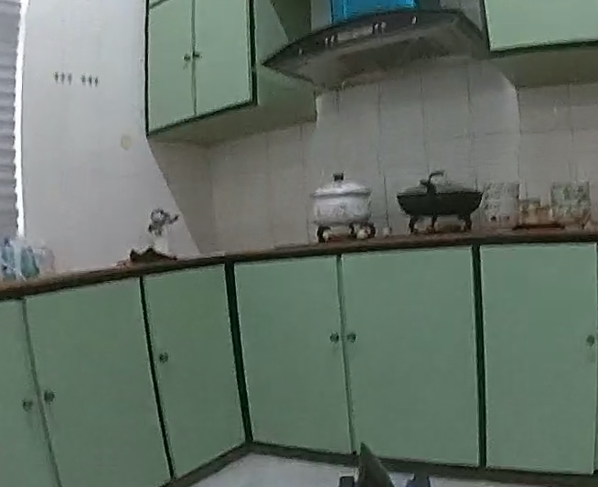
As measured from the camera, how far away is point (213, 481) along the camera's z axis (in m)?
1.853

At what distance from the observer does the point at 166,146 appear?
2609mm

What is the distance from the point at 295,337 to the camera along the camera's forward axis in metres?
1.969

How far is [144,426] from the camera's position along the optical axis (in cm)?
168.1

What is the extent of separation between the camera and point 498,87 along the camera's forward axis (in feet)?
6.775

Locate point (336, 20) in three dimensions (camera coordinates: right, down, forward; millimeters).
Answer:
(123, -885, 2103)

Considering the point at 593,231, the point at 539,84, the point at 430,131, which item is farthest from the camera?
the point at 430,131

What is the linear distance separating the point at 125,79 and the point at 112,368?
55.08 inches

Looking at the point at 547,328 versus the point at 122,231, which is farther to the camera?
the point at 122,231

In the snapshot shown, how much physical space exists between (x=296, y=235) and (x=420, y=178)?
647mm

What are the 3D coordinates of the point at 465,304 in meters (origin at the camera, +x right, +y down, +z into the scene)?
(0.495, 0.175, 1.619)

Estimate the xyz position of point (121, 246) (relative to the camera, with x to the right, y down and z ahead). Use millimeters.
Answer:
(-762, -7, 2338)

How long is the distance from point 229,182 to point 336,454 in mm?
1474

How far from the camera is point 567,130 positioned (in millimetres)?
1923

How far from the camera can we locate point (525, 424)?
1519mm

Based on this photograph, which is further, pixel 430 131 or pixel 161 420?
pixel 430 131

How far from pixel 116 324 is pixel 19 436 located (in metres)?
0.465

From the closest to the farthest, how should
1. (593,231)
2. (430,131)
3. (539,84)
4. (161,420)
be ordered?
(593,231) → (161,420) → (539,84) → (430,131)

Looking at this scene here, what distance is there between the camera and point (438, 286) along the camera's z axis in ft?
5.471

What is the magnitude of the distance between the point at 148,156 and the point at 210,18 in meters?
0.676

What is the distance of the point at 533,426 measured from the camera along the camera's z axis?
1504 millimetres

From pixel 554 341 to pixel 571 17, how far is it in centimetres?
99.7
